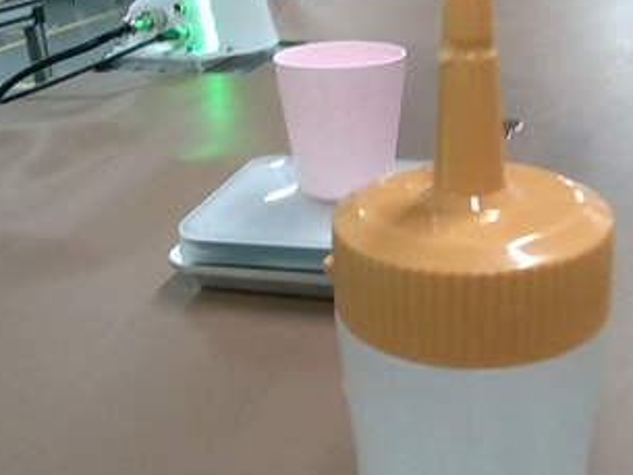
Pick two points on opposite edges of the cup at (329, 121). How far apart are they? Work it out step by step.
Actual size ≈ 6.6 cm
Edges: (285, 121), (399, 121)
Apparent size = 399 - 285 = 114 px
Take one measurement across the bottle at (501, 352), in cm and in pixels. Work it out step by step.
Actual size ≈ 4.7 cm
Edges: (341, 352), (600, 352)
Apparent size = 600 - 341 = 259 px
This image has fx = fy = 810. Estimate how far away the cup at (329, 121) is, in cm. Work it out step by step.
Depth = focal length · actual size / apparent size = 810 · 6.6 / 114 = 46.9 cm
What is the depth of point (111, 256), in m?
0.51
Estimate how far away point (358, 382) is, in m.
0.15
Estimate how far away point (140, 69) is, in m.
1.01
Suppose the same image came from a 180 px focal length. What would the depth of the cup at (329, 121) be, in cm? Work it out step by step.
Depth = focal length · actual size / apparent size = 180 · 6.6 / 114 = 10.4 cm
